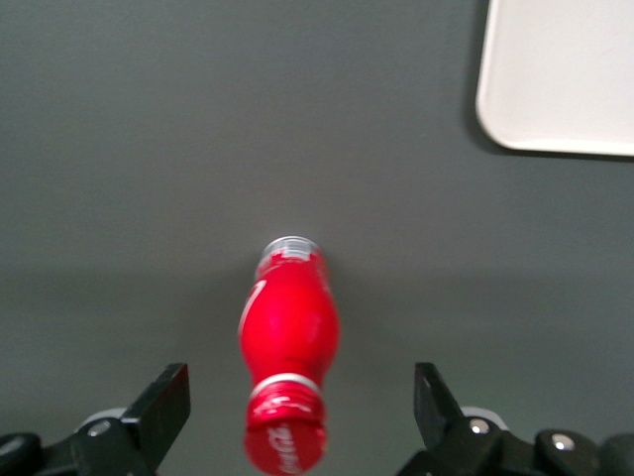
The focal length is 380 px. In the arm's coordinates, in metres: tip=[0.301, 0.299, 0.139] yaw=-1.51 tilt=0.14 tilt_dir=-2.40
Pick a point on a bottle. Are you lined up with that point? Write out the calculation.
Bottle: at (288, 341)
Where the gripper would land: (296, 348)
Offset right in the image ≈ -0.003 m
Offset up in the image ≈ 0.001 m
Image right, in the arm's axes = (cos(yaw), sin(yaw)) = (cos(-1.51), sin(-1.51)) = (0.061, -0.998)
Image up, in the arm's axes = (-sin(yaw), cos(yaw)) = (0.998, 0.061)
Move = offset right × image right + offset up × image up = -0.003 × (0.061, -0.998) + 0.001 × (0.998, 0.061) = (0.001, 0.003) m
Goal = tip + move = (0.301, 0.299) + (0.001, 0.003) = (0.302, 0.302) m
Length of the move = √(0.001² + 0.003²) = 0.003 m
Lined up (within 0.02 m)? 0.003 < 0.02, so yes
